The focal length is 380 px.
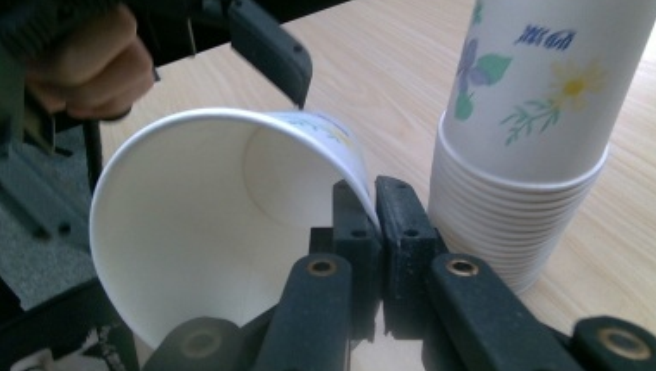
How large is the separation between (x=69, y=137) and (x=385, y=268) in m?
1.78

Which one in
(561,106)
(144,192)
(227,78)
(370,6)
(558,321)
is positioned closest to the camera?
(144,192)

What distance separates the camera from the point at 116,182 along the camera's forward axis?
92 mm

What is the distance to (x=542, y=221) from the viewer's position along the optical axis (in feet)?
0.53

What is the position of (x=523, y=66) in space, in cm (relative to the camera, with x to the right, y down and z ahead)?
(6.5, -3.9, 12.2)

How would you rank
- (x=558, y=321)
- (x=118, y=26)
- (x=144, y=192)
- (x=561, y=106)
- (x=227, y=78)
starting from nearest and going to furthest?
(x=144, y=192) → (x=561, y=106) → (x=118, y=26) → (x=558, y=321) → (x=227, y=78)

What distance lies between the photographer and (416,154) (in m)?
0.31

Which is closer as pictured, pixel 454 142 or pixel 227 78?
pixel 454 142

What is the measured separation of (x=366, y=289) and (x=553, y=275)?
202 mm

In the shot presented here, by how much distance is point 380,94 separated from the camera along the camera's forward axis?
375 mm

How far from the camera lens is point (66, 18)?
0.14 metres

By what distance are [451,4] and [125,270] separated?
52.5 centimetres

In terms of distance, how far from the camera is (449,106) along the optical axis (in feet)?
0.54

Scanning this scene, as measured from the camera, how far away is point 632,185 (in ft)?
0.86

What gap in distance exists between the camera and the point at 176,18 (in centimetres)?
14.2

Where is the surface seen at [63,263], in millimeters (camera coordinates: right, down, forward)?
(-763, 224, 1091)

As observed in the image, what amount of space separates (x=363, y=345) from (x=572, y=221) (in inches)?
6.49

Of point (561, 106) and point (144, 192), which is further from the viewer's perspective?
point (561, 106)

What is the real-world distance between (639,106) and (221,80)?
1.350 ft

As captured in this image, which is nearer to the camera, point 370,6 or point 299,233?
point 299,233

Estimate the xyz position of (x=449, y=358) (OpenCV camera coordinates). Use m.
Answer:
(0.022, 0.031, 0.066)

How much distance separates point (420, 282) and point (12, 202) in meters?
0.11

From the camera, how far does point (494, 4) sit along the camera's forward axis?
12.2cm
